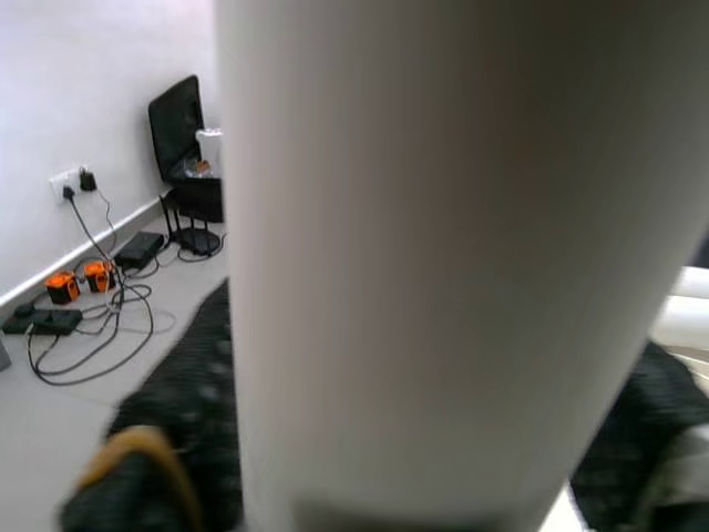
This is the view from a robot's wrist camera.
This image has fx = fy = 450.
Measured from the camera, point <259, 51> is 4.5 centimeters away.
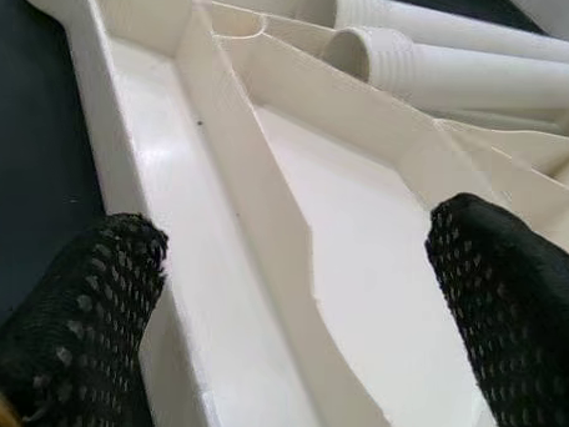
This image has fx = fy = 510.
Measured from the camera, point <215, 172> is 20.1 centimeters away.
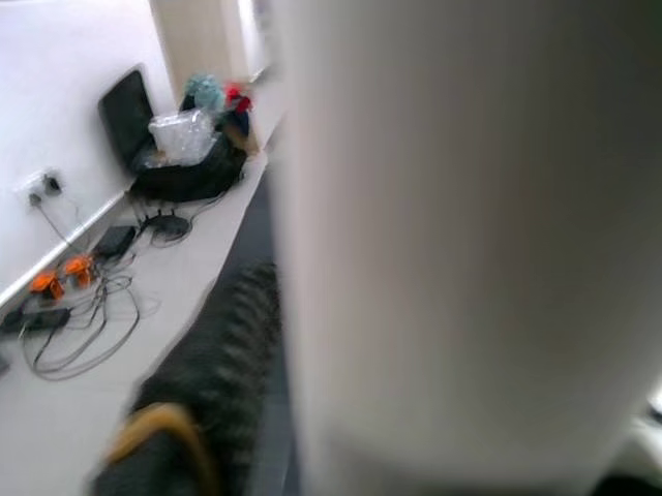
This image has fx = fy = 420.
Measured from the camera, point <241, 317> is 7.7 centimeters away.
